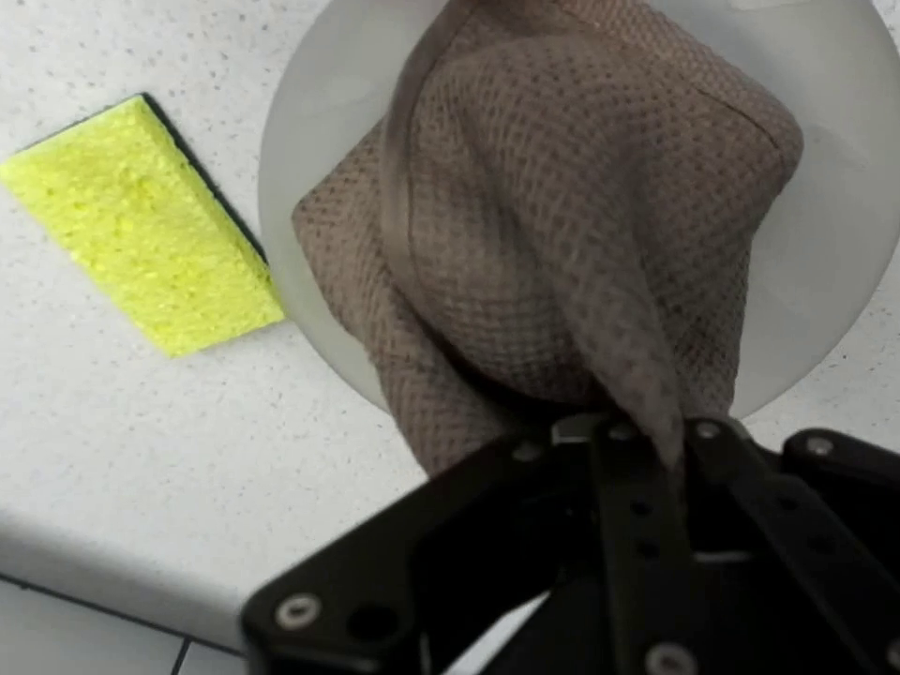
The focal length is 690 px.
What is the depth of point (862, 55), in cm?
18.5
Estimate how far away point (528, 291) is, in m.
0.148
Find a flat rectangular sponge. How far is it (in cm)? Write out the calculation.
Pixel: (144, 230)
Endpoints: (68, 127), (223, 342)
Span in the image = √((223 − 68)² + (342 − 127)²) = 265 px
Physical span ≈ 11.0 cm
Distance = focal length × physical span / span in the image = 690 × 11.0 / 265 = 28.6 cm
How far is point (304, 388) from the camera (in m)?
0.376
